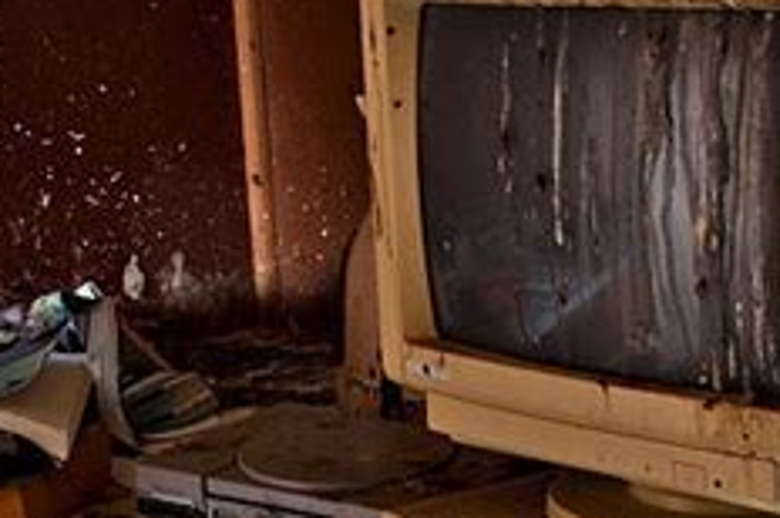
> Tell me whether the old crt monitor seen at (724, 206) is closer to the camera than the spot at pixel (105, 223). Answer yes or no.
Yes
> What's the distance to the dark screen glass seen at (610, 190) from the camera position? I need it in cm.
Around 159 centimeters
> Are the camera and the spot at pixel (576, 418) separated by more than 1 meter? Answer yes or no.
Yes
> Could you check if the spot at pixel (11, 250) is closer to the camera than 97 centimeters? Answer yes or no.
No
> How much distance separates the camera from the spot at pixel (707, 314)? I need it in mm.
Around 1573 millimeters
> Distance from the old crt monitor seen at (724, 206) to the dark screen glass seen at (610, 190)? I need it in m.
Around 0.09 meters
